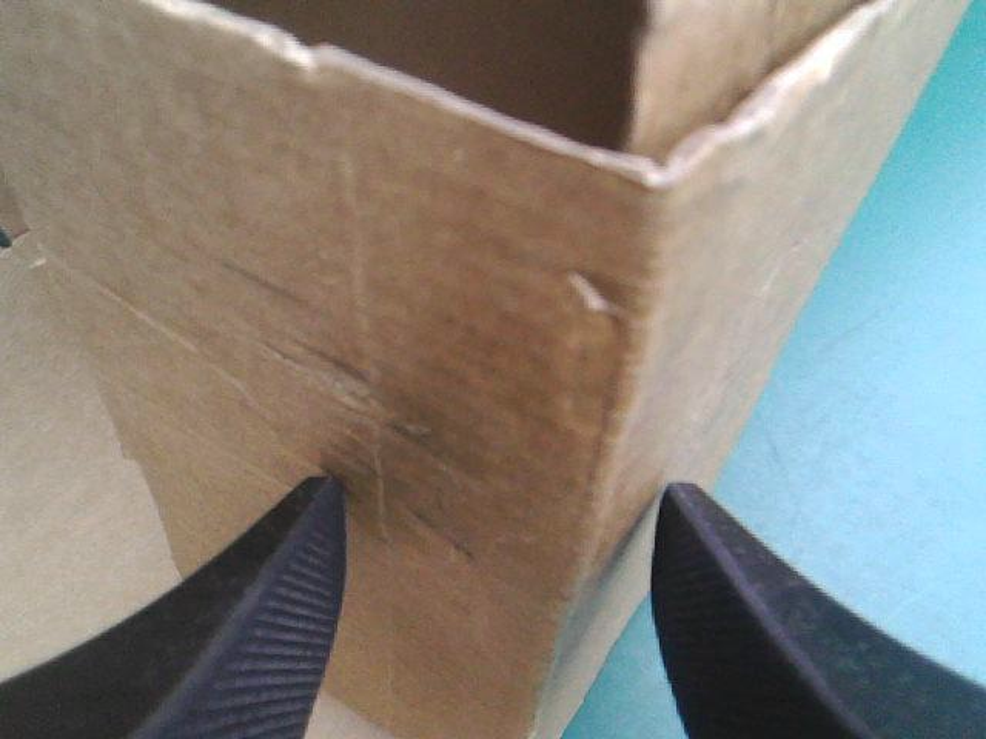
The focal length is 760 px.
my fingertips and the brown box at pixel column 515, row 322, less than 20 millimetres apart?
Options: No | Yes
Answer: No
